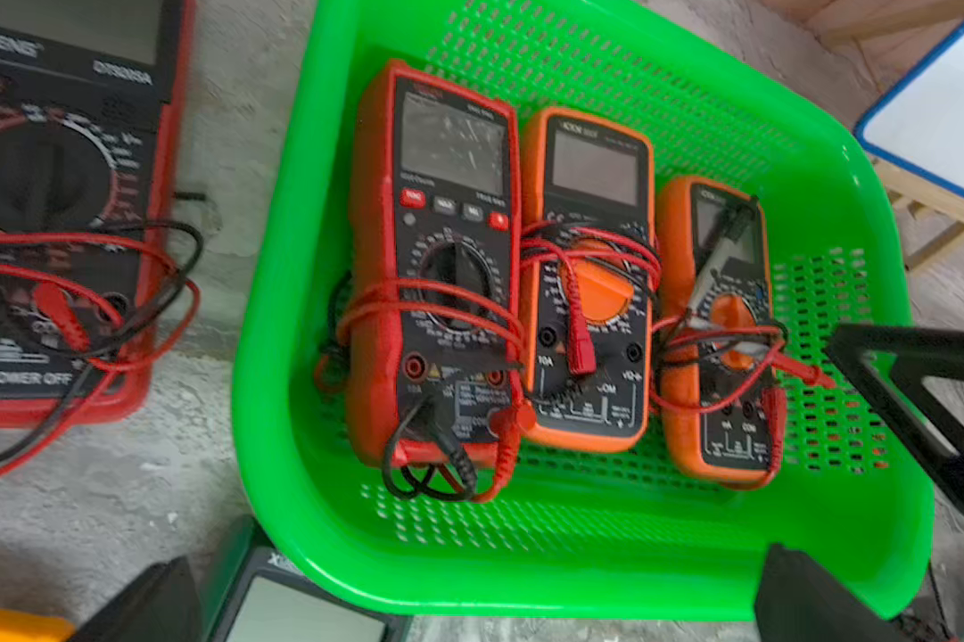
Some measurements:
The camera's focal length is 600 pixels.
**Question:** Nudge the orange multimeter seen at (584, 310) a little rightward in the picture: are the red multimeter seen at (435, 210) and the orange multimeter seen at (584, 310) then further apart or closer together?
**Answer:** further apart

**Question:** If this photo were flipped left-to-right, would the red multimeter seen at (435, 210) be to the right or left of the orange multimeter seen at (584, 310)?
**Answer:** right

